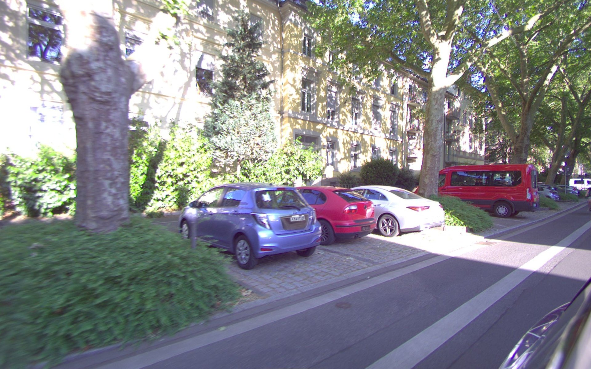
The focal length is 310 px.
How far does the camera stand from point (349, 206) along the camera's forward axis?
7316mm

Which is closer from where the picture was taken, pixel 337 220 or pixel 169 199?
pixel 337 220

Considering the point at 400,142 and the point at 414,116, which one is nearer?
the point at 400,142

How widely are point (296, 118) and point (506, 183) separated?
40.1ft

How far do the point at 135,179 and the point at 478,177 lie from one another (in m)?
15.4

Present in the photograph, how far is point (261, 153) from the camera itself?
1420 cm

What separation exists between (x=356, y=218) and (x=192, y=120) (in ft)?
39.1

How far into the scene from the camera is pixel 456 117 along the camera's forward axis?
39.8 metres

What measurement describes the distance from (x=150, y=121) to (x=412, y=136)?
89.3 ft

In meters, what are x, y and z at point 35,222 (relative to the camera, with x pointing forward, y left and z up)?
(4.74, 3.97, -0.62)

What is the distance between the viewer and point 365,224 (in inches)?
298

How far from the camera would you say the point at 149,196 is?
36.8 ft

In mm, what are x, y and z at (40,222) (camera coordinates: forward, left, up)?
(5059, 4157, -667)

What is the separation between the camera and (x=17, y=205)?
30.7ft

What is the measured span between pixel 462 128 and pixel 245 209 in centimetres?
4484

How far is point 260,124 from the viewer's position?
14.0 metres

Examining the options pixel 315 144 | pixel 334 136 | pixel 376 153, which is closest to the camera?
pixel 315 144

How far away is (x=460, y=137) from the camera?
42406 mm

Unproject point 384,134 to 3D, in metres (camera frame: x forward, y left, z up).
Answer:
(28.81, -8.76, 4.21)

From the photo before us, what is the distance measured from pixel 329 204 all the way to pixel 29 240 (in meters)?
5.59

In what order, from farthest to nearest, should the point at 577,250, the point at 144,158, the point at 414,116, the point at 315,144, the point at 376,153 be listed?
the point at 414,116 → the point at 376,153 → the point at 315,144 → the point at 144,158 → the point at 577,250

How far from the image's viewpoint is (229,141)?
1337 cm
